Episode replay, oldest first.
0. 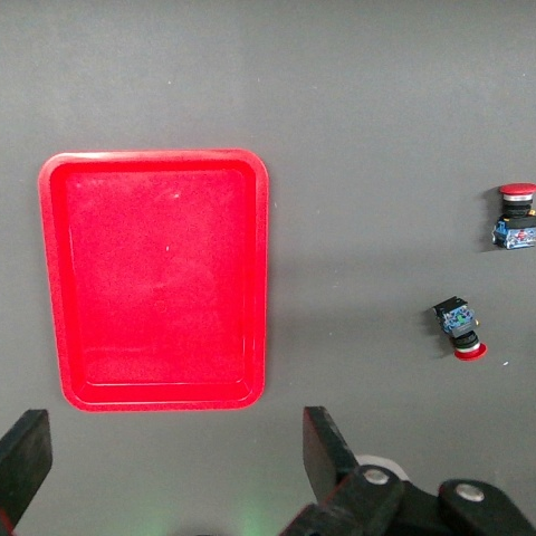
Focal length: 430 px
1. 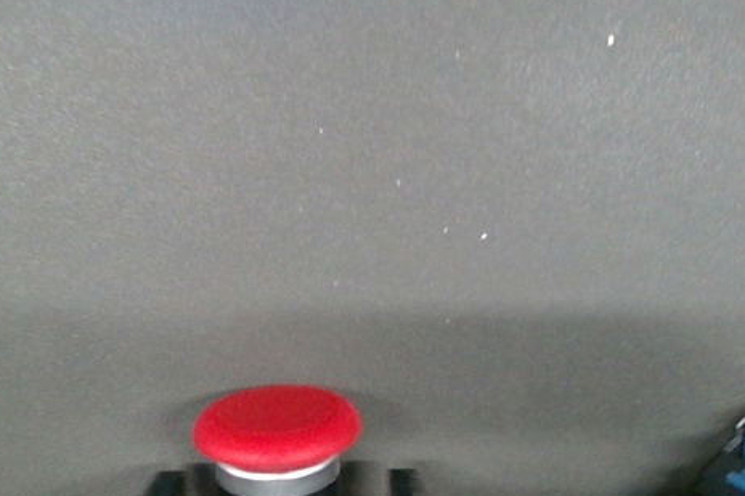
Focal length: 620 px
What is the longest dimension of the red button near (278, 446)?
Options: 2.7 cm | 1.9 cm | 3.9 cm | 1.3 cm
3.9 cm
